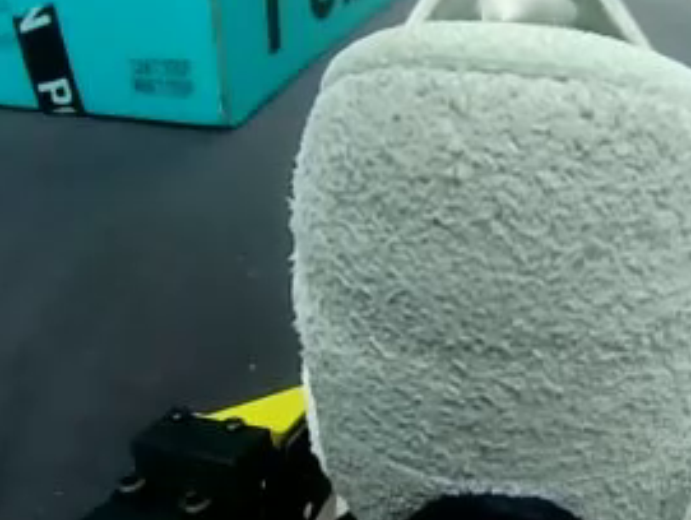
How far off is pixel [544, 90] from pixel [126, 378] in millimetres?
163
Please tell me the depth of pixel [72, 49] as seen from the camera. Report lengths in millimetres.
300
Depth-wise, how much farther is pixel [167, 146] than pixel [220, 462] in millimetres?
207
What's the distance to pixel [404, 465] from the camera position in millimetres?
66
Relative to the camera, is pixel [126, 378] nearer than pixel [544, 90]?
No.
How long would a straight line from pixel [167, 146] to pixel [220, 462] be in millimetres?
240
